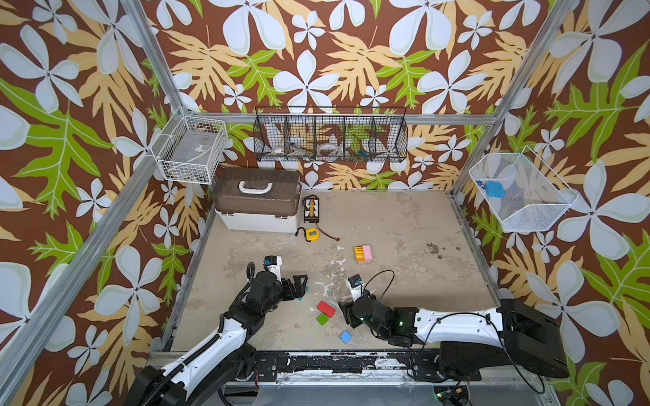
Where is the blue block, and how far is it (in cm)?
(346, 337), 80.8 cm
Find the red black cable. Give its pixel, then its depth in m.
(336, 238), 1.051 m
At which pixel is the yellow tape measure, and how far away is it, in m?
(312, 234), 1.042 m
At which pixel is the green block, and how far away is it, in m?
(323, 319), 0.848 m
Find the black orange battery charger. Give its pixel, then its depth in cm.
(311, 208), 114.2 cm
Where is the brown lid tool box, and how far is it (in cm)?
(257, 206), 96.6 cm
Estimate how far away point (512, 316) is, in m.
0.490
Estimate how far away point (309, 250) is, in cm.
102.1
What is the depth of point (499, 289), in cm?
97.1
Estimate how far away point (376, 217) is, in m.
1.132
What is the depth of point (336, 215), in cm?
114.2
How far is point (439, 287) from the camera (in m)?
0.938
